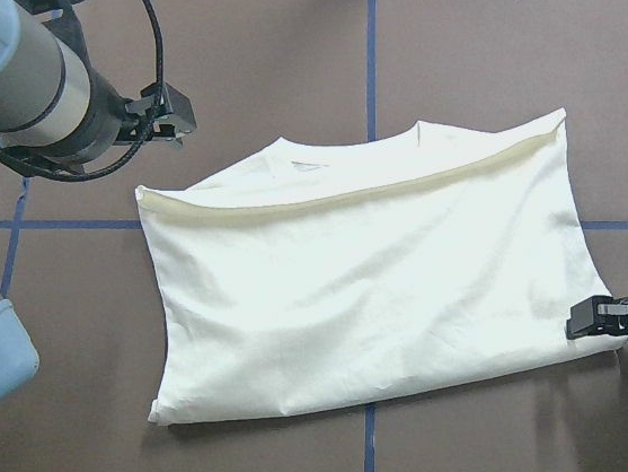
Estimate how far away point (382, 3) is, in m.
1.015
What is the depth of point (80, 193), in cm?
90.4
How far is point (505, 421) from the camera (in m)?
0.822
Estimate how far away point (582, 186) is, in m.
0.921
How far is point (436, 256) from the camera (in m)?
0.884
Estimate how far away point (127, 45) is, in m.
0.982
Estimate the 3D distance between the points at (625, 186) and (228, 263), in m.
0.467
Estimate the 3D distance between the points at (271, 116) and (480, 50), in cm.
27.5
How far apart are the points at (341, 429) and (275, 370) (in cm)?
9.1
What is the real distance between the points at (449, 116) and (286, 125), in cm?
19.5
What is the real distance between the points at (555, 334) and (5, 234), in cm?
62.2
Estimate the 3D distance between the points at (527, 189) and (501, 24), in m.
0.253
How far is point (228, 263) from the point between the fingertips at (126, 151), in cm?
18.3
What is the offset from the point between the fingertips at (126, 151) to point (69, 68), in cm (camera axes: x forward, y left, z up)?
-20.8, -3.3, 0.9
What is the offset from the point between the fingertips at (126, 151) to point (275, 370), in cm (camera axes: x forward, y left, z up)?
9.8, -12.0, -20.3
